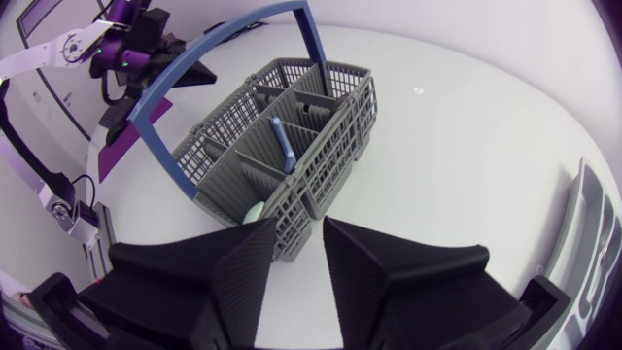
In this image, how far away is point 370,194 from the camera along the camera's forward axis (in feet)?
0.878

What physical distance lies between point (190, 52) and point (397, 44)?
55.6 centimetres

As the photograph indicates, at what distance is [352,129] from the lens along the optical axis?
23.1 cm

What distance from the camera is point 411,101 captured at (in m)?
0.351

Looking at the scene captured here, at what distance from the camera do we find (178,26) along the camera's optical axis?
4.730ft

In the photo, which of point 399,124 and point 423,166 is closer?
point 423,166

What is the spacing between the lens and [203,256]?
0.147 ft

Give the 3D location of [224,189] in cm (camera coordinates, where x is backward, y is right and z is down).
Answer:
(-20.9, -7.6, 2.5)

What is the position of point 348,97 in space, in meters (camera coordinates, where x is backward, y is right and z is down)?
(-0.205, 0.045, -0.064)

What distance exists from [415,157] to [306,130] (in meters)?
0.169

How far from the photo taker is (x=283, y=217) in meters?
0.175

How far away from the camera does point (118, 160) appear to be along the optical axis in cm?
49.3

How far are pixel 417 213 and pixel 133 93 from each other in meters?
0.364

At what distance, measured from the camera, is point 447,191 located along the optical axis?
240 mm

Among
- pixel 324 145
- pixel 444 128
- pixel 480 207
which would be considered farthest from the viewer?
pixel 444 128

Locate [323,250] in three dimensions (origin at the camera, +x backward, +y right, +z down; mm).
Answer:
(-240, 24, 99)

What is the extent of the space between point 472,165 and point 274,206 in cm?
28.1

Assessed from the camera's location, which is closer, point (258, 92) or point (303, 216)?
point (303, 216)

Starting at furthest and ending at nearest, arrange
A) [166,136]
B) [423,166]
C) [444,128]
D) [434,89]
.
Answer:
[166,136] → [434,89] → [444,128] → [423,166]

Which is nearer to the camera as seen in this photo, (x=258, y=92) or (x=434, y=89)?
(x=258, y=92)

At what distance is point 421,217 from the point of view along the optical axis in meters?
0.232

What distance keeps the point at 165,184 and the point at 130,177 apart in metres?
0.164

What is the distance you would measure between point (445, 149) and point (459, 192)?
0.244 ft
